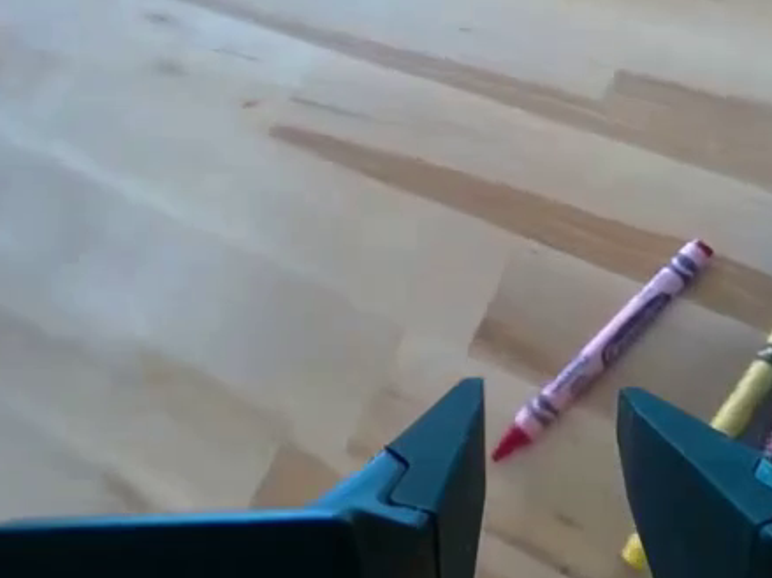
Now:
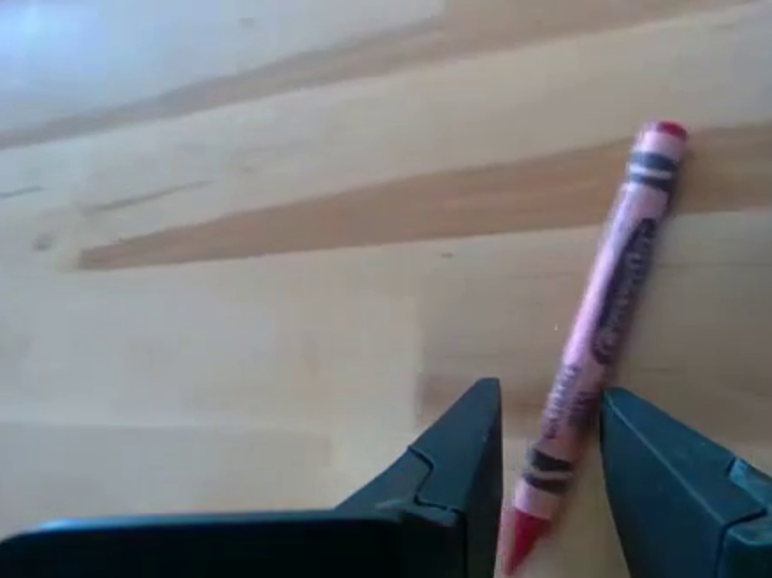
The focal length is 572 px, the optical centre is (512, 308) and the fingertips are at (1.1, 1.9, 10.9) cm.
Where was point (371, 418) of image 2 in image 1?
[439, 331]
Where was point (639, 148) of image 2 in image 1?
[681, 250]
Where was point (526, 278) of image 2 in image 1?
[579, 291]
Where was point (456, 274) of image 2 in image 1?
[533, 266]
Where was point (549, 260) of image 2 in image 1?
[596, 286]
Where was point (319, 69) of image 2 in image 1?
[504, 90]
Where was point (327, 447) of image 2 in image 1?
[399, 337]
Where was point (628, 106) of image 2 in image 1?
[685, 220]
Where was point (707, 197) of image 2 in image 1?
[706, 297]
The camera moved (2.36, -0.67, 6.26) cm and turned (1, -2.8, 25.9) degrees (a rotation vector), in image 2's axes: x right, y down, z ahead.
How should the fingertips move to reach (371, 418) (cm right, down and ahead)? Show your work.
Match in image 1: (439, 331)
Lens distortion: small
Without the rotation = (439, 331) rotated by (-1, 2.8, -25.9) degrees = (486, 364)
Shift in x = 486 - 371 = 115 px
Pixels from centre = 486 - 512 = -26 px
Depth = (focal length * move right - pixels from centre * move ahead) / shift = (572 * 2.36 - (-26) * 6.26) / 115 = (1349.92 - (-162.76)) / 115 = 1512.68 / 115 = 13.2 cm
Right of the camera = (x - centre x) * depth / focal length = (371 - 512) * 13.2 / 572 = -3.3 cm
Down from the camera = (y - centre y) * depth / focal length = (418 - 308) * 13.2 / 572 = 2.5 cm
From the fingertips = (right, down, depth) - fingertips = (-3.3, 2.5, 13.2) - (1.1, 1.9, 10.9) = (-4.4, 0.6, 2.3) cm
Between the fingers? no
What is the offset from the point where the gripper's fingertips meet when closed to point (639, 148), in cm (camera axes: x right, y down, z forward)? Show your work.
Match in image 1: (681, 250)
Lens distortion: small
Without the rotation = (681, 250) rotated by (-1, 2.8, -25.9) degrees = (670, 184)
Shift in y = 184 - 148 = 36 px
Pixels from centre = 184 - 308 = -124 px
Depth = (focal length * move down - pixels from centre * move ahead) / shift = (572 * (-0.67) - (-124) * 6.26) / 36 = (-383.24 - (-776.24)) / 36 = 393 / 36 = 10.9 cm
Right of the camera = (x - centre x) * depth / focal length = (639 - 512) * 10.9 / 572 = 2.4 cm
Down from the camera = (y - centre y) * depth / focal length = (148 - 308) * 10.9 / 572 = -3.0 cm
From the fingertips = (right, down, depth) - fingertips = (2.4, -3.0, 10.9) - (1.1, 1.9, 10.9) = (1.3, -4.9, 0.0) cm
Between the fingers? no
